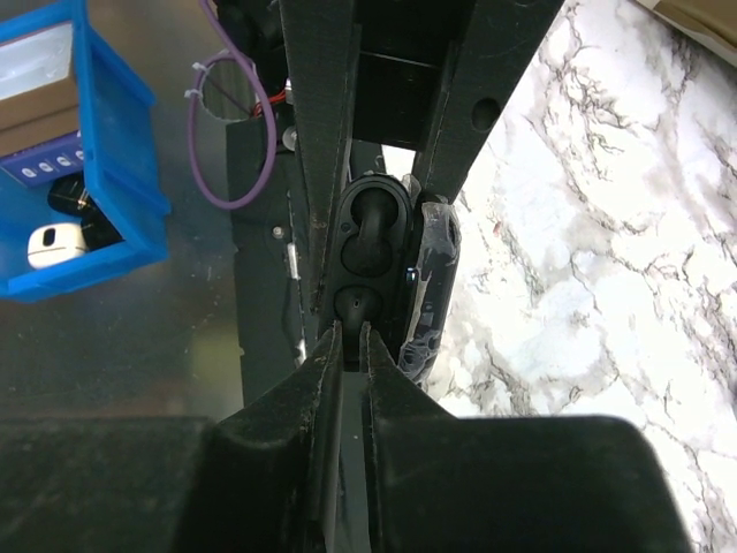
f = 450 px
1. Judge whether the point at [530, 294] lies more than 490 mm away from the camera. Yes or no?
no
2. Camera-wise, the point at [427, 177] or the point at [669, 25], which is closer? Reply in plain English.
The point at [427, 177] sits closer.
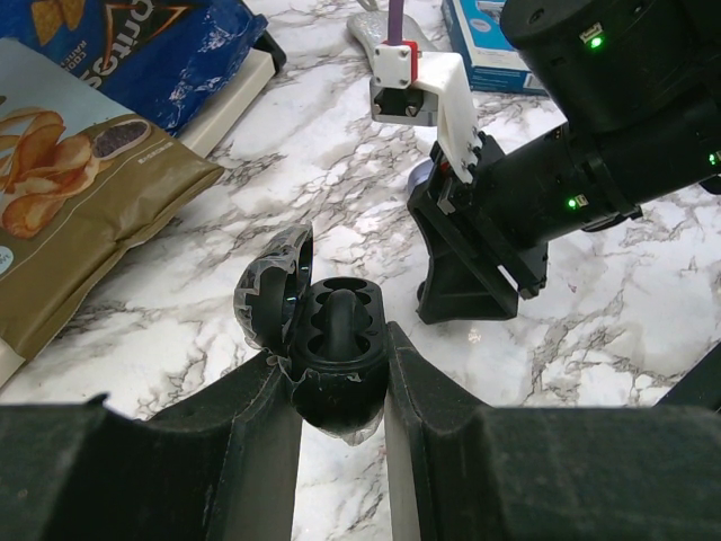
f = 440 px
3. Judge whether the point at [687, 393] lies more than 700 mm away from the camera. Yes or no?
no
4. Camera-wise, the point at [243, 371] or the point at [41, 319], which is closer? Reply in plain English.
The point at [243, 371] sits closer.
